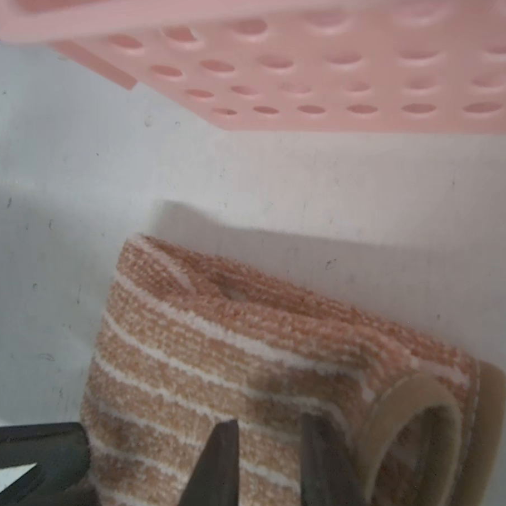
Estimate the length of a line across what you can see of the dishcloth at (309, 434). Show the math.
Actual size ≈ 12.4 cm
Edge pixels: (88, 377), (486, 481)
Size in pixels = sqrt((486 - 88)^2 + (481 - 377)^2) = 411 px
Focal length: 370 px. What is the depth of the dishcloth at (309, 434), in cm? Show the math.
Depth = focal length * actual size / size in pixels = 370 * 12.4 / 411 = 11.2 cm
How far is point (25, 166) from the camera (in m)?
0.19
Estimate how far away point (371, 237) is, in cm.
12.3
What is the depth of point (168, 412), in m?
0.12
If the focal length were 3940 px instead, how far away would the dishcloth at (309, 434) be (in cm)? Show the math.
Depth = focal length * actual size / size in pixels = 3940 * 12.4 / 411 = 118.9 cm
